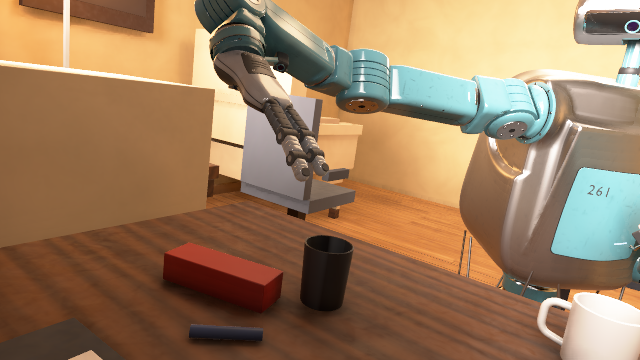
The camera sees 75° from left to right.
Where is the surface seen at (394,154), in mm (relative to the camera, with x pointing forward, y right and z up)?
(5168, 929, 318)

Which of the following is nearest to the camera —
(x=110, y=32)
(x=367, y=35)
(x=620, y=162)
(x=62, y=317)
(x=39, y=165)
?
(x=62, y=317)

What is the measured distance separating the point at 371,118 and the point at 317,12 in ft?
4.711

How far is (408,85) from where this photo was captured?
0.715 m

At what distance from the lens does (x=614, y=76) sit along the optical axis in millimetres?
3836

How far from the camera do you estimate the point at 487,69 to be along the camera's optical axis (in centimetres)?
445.8

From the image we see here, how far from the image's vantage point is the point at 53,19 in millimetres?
2635

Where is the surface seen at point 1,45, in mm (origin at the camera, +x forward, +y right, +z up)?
(2448, -1881, 794)

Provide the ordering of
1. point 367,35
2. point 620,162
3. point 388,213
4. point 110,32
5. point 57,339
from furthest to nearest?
1. point 367,35
2. point 388,213
3. point 110,32
4. point 620,162
5. point 57,339

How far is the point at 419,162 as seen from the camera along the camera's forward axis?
4.992m

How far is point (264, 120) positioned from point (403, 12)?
11.477 ft

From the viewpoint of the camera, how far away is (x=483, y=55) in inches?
175.89

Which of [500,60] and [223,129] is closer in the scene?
[223,129]

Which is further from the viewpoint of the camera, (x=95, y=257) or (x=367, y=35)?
(x=367, y=35)

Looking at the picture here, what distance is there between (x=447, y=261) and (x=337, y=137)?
125.5 cm

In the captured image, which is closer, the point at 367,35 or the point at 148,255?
the point at 148,255

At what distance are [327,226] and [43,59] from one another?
2319mm

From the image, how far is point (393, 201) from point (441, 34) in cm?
197.1

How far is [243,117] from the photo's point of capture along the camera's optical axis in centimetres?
310.0

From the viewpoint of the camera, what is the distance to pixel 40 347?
442 millimetres

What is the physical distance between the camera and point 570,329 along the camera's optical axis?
562mm

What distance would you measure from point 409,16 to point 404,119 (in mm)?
1204

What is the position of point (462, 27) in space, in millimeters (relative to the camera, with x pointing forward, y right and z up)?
(4564, 1569, 1679)
